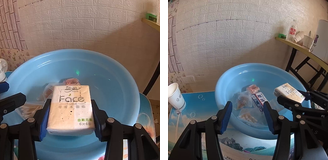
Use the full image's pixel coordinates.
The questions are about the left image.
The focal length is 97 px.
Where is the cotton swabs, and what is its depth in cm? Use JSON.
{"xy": [29, 110], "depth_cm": 16.6}
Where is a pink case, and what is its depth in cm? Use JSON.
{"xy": [71, 81], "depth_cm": 25.6}
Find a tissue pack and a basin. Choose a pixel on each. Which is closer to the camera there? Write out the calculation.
Tissue pack: pixel (70, 108), depth: about 9.8 cm
Basin: pixel (117, 78), depth: about 18.4 cm
Compare the depths: 9.8 < 18.4
Answer: tissue pack
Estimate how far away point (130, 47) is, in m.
0.500
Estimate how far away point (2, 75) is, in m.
0.298
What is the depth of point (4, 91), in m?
0.142
